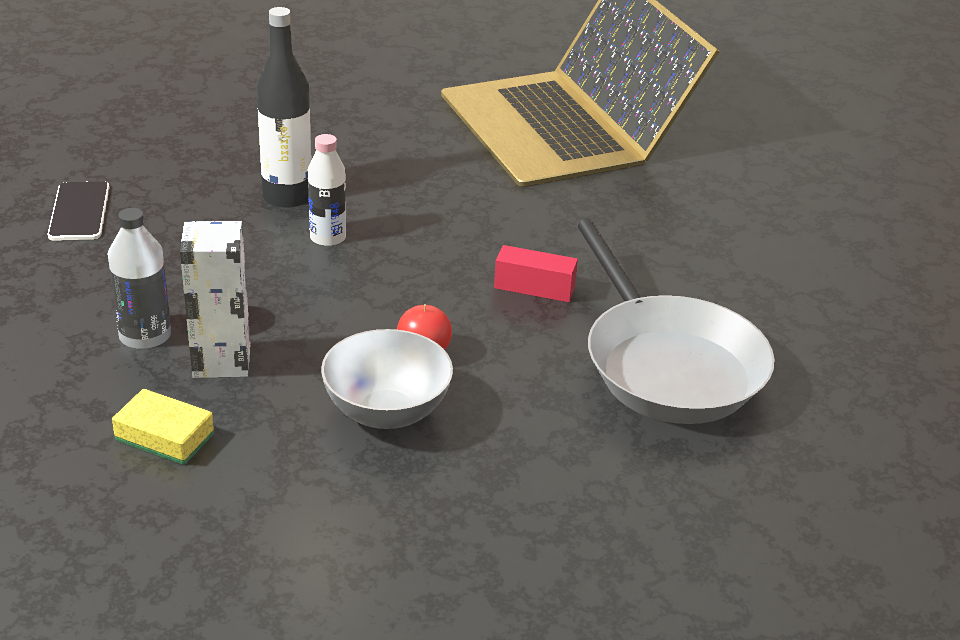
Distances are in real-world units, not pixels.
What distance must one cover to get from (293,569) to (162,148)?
963 millimetres

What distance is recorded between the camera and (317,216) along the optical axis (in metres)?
2.02

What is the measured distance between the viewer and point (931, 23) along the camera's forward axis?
9.163 feet

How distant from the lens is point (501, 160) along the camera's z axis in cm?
225.3

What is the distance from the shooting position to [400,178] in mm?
2215

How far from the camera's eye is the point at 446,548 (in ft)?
5.13

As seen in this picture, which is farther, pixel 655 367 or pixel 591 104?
pixel 591 104

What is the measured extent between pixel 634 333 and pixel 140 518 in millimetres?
700

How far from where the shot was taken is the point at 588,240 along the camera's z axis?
6.497 feet

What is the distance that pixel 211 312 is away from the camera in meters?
1.73

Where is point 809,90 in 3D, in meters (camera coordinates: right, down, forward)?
(0.594, -0.414, 2.528)

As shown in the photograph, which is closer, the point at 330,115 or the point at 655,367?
the point at 655,367

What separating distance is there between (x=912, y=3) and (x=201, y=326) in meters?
1.79

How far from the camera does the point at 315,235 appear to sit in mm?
2047

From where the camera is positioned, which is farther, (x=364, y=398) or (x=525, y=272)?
(x=525, y=272)

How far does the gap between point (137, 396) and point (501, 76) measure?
1.08 meters

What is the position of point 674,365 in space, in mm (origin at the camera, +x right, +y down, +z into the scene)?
(256, 60, 1847)
